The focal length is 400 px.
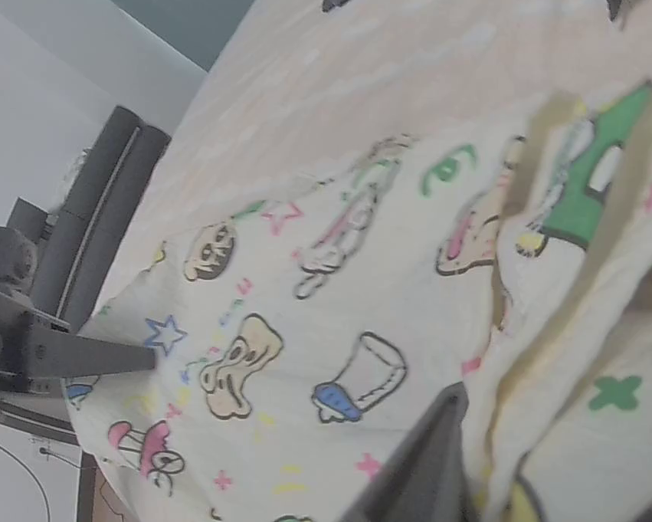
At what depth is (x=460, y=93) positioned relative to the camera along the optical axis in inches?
7.41

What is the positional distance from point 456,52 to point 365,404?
7.73 inches

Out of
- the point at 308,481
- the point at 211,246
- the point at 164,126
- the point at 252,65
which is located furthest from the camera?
the point at 164,126

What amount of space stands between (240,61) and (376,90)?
1.651 ft

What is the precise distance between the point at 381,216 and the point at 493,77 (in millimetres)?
110

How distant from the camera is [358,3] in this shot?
36.8 centimetres

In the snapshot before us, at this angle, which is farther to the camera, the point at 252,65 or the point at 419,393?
the point at 252,65

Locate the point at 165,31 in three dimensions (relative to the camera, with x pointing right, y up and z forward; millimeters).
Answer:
(-994, 1197, 2081)

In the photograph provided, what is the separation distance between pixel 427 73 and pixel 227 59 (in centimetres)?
72.4

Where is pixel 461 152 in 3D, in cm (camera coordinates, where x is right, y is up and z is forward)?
(3.6, 3.0, 10.2)

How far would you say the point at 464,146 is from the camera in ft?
0.335

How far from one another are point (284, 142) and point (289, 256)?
7.71 inches

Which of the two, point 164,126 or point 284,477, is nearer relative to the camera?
point 284,477

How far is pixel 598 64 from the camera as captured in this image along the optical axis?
0.408ft

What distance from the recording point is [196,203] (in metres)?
0.467

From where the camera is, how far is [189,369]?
0.680ft

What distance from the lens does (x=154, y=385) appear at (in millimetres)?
228

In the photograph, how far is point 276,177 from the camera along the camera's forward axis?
324mm

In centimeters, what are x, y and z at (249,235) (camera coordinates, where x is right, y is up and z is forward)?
(-3.7, 1.1, 20.1)

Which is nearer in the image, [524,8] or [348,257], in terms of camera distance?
[348,257]

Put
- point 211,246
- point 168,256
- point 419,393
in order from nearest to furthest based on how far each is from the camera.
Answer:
1. point 419,393
2. point 211,246
3. point 168,256

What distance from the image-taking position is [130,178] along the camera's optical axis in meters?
2.087

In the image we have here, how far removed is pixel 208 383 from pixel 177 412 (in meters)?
0.034
